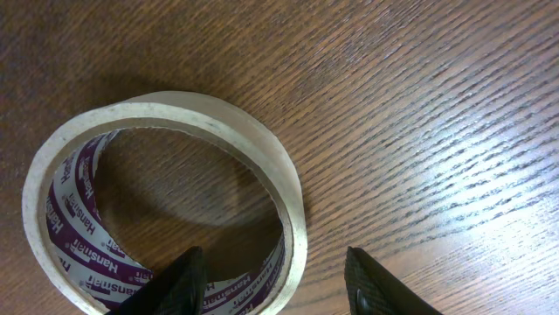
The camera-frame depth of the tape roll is 10.5 cm.
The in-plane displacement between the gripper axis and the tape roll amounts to 6.9 cm to the left and 1.1 cm down.
